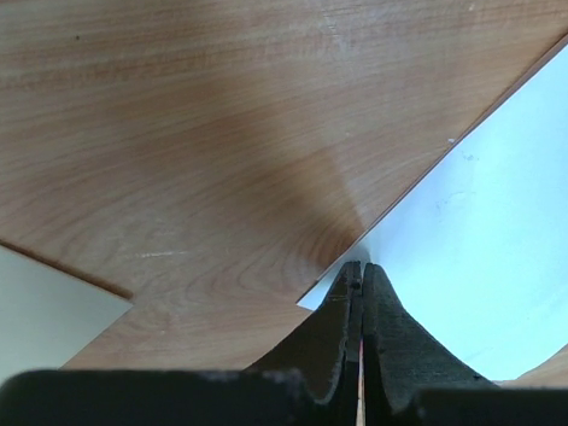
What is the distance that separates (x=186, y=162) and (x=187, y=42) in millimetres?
27

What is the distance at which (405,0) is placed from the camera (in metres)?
0.10

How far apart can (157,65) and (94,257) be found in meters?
0.05

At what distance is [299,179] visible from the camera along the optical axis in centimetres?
12.6

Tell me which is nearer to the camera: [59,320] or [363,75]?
[363,75]

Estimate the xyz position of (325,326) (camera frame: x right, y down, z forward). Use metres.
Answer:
(0.008, 0.021, 0.097)

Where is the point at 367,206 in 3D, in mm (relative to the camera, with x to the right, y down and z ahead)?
(22, -2, 137)

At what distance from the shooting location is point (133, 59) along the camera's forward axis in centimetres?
10.0

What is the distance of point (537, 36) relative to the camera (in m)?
0.11

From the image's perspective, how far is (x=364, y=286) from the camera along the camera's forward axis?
124 millimetres

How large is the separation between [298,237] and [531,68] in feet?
0.24

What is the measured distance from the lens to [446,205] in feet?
0.47

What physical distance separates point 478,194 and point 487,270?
0.119 feet

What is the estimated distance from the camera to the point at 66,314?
0.448ft

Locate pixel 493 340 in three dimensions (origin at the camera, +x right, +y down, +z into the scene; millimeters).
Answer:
(83, 51, 197)

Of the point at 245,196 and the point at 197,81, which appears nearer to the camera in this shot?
the point at 197,81

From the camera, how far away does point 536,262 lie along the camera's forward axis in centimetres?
17.1

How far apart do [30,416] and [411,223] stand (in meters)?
0.12

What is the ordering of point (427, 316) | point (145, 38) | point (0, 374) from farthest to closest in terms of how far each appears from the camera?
point (427, 316)
point (0, 374)
point (145, 38)

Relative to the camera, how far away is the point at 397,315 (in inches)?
4.00

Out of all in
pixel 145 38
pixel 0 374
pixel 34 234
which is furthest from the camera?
pixel 0 374

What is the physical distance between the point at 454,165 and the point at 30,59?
0.317 ft

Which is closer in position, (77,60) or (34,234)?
(77,60)
